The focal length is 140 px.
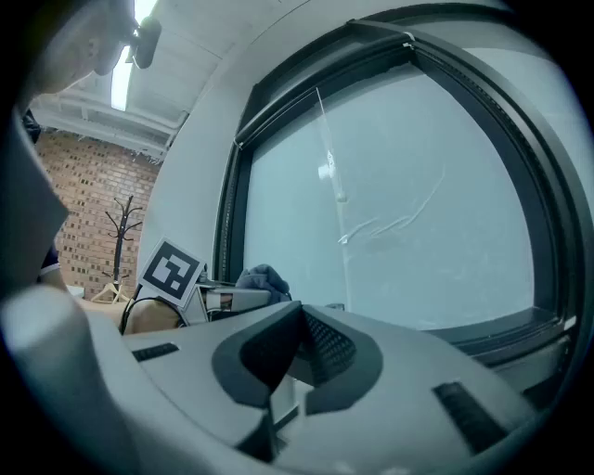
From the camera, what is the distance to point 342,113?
1.137 feet

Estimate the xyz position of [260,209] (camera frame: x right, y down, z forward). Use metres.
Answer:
(-0.137, -0.096, 0.497)

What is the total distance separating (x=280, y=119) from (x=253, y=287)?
2.002ft

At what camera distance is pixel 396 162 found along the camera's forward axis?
0.241 m

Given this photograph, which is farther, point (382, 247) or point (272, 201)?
point (272, 201)

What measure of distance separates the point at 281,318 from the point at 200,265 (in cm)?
12.5

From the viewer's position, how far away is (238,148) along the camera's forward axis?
22.64 inches

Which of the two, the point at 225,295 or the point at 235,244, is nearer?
the point at 225,295

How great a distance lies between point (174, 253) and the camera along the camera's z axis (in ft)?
0.431

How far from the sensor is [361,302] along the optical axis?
0.244 meters

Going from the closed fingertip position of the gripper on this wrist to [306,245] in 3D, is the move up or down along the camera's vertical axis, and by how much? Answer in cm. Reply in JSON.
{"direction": "up", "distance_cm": 2.8}

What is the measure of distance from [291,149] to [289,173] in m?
0.105

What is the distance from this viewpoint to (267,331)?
0.220ft

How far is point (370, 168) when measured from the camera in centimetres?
27.6

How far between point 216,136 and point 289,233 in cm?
64.6

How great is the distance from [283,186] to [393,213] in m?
0.329

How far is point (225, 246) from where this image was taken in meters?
0.474

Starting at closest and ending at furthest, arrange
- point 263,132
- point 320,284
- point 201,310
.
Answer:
point 201,310 < point 320,284 < point 263,132

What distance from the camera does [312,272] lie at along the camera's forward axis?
1.064ft

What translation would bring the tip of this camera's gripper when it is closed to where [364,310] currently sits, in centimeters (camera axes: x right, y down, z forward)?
(13.5, 9.2, 13.1)

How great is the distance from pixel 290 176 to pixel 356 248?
304mm

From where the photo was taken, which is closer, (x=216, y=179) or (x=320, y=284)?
(x=320, y=284)

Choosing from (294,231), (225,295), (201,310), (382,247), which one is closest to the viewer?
(201,310)

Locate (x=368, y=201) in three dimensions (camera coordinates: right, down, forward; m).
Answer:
(0.146, -0.071, 0.271)

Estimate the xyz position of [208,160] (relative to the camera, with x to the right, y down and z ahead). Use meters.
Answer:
(-0.402, -0.335, 0.523)

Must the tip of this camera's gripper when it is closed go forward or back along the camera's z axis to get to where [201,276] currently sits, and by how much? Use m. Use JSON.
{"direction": "forward", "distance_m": 0.043}

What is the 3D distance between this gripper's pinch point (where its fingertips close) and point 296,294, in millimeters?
252
